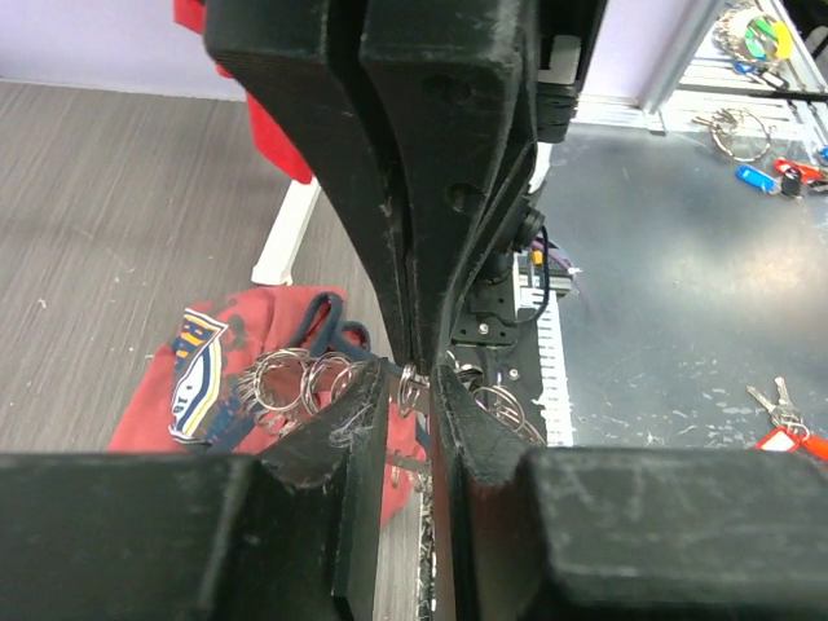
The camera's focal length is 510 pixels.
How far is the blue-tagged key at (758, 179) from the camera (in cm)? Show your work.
Actual span ≈ 5.8 cm
Edges: (737, 168), (779, 190)
Span in the image = √((779 - 737)² + (190 - 168)²) = 47 px
Depth = focal length · actual span / span in the image = 510 · 5.8 / 47 = 62.9 cm
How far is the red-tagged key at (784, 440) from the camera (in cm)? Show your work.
Actual span ≈ 3.5 cm
Edges: (762, 438), (800, 442)
Span in the image = √((800 - 762)² + (442 - 438)²) = 38 px
Depth = focal length · actual span / span in the image = 510 · 3.5 / 38 = 47.0 cm
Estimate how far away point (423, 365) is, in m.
0.159
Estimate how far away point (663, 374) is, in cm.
50.7
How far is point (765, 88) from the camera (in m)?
0.753
